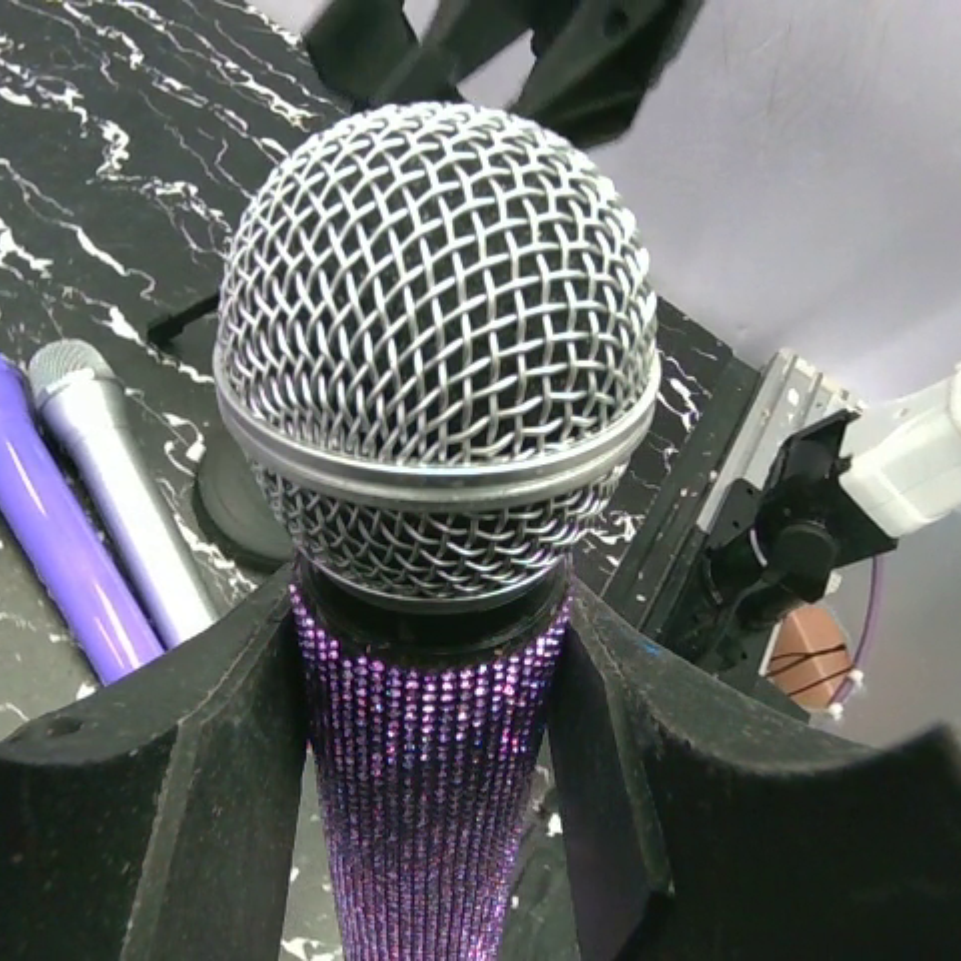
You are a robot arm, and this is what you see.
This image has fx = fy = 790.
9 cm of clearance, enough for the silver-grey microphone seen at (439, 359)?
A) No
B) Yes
B)
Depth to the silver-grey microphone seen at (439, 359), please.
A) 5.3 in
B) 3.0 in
B)
